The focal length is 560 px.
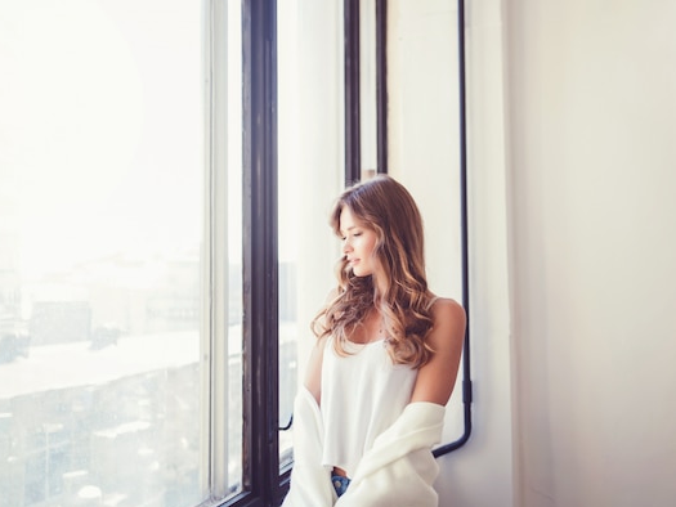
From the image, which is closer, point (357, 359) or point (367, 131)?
point (357, 359)

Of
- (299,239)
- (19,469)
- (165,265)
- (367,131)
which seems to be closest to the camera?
(19,469)

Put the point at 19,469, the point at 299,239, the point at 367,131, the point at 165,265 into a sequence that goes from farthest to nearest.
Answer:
the point at 367,131 → the point at 299,239 → the point at 165,265 → the point at 19,469

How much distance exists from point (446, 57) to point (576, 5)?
45cm

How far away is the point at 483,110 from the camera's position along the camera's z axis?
6.01ft

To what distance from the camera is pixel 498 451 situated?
69.0 inches

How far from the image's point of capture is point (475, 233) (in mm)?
1820

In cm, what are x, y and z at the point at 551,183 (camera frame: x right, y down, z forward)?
(71, -23, 183)

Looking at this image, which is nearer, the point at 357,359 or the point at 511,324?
the point at 357,359

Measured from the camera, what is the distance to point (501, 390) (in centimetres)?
176

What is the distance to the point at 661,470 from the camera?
1687 mm

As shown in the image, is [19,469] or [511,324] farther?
[511,324]

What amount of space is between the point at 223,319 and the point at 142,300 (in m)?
0.23

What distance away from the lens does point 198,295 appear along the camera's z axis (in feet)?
4.22

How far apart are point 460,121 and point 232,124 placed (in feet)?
2.56

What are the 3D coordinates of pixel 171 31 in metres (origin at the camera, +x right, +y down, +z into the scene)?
(-0.36, -0.49, 1.24)

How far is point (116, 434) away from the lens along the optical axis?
107 centimetres

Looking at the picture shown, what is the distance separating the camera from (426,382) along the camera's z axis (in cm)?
117

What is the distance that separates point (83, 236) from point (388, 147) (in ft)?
3.96

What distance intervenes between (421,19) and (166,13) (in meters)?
0.97

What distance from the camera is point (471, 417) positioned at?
5.88ft

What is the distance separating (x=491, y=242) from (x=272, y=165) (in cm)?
79

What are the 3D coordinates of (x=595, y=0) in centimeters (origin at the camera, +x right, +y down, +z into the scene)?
(84, -82, 179)
